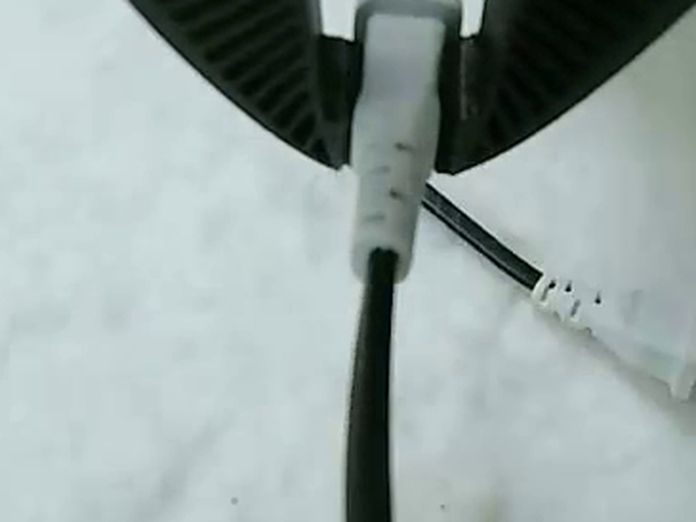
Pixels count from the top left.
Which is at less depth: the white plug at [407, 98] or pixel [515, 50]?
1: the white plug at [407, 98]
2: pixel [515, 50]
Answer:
2: pixel [515, 50]
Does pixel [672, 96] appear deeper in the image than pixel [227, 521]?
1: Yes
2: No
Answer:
1: Yes
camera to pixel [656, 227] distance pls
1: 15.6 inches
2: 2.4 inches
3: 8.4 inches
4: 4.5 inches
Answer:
3: 8.4 inches
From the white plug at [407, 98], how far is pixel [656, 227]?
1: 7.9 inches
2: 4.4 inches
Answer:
2: 4.4 inches
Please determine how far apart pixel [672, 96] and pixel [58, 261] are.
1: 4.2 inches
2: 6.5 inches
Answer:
2: 6.5 inches
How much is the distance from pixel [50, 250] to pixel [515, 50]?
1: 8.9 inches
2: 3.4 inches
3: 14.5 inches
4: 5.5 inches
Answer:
4: 5.5 inches
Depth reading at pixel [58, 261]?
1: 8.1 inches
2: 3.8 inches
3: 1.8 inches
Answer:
1: 8.1 inches
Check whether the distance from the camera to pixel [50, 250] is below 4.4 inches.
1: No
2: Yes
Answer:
1: No
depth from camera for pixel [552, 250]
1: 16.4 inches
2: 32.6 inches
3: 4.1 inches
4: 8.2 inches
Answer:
4: 8.2 inches
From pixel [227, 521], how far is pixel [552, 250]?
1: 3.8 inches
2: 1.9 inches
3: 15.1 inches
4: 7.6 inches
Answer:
1: 3.8 inches
